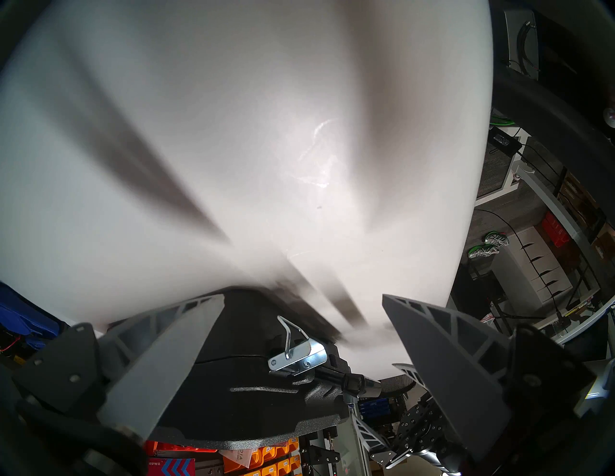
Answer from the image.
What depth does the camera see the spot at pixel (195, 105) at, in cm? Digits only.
8.1
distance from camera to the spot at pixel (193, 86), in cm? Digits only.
7.6
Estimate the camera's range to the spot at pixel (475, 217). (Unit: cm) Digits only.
165.3
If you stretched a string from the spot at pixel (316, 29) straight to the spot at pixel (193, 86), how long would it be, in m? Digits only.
0.046
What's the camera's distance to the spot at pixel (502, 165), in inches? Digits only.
50.3
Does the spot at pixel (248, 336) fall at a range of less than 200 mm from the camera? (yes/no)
yes
